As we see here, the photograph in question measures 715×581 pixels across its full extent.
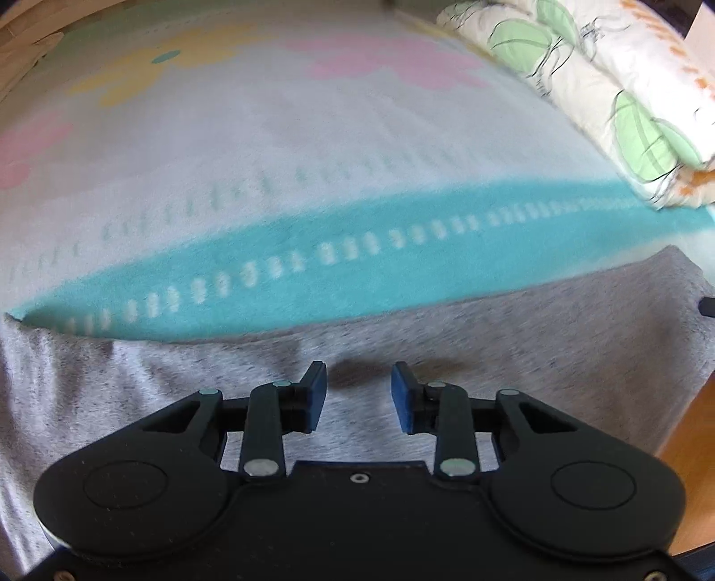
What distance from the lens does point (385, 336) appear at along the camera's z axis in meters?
0.18

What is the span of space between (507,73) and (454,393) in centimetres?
56.8

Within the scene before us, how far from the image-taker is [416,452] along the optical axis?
5.90 inches

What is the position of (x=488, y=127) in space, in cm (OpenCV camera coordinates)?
(13.8, -19.0, 31.9)

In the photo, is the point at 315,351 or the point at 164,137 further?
the point at 164,137

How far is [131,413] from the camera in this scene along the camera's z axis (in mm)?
141

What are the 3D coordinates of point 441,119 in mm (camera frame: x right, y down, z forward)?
(81, -187, 310)

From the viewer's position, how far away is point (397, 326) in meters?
0.18

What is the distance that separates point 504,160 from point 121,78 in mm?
551

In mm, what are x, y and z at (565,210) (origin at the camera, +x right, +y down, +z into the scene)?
(195, -85, 276)

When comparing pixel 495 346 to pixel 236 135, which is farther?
pixel 236 135

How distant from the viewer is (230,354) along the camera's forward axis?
158 millimetres

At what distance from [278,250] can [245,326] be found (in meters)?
0.06

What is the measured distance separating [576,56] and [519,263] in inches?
14.87

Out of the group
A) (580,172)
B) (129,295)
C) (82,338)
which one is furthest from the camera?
(580,172)

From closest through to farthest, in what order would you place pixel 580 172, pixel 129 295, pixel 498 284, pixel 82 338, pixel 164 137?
pixel 82 338 < pixel 129 295 < pixel 498 284 < pixel 164 137 < pixel 580 172

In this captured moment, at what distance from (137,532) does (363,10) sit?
2.693 ft

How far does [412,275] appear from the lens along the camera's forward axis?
212mm

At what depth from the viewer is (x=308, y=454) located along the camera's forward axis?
0.474 ft

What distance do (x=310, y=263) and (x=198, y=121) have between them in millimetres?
217

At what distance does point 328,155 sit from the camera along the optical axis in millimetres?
256

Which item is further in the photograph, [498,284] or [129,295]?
[498,284]

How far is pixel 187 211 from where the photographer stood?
0.706ft
